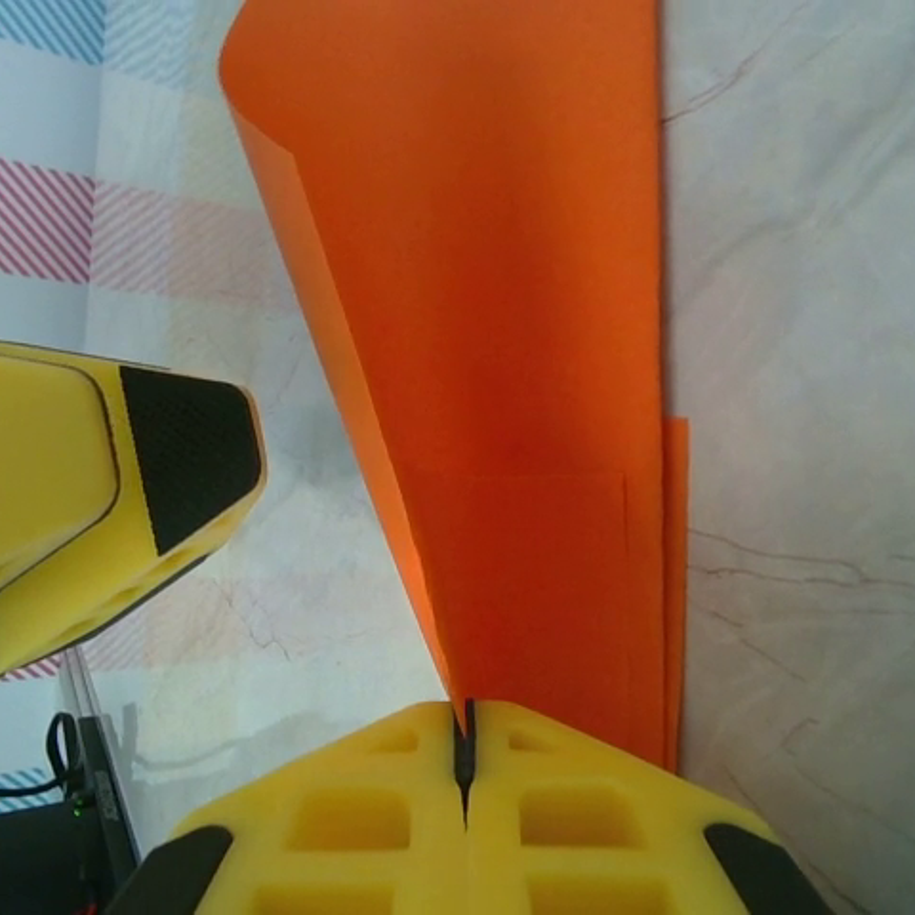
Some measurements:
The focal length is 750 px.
- Estimate the straight-line distance from the gripper tips to the orange paper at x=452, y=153. No need to be exact. Reply in plain English.
- 8 cm, roughly.
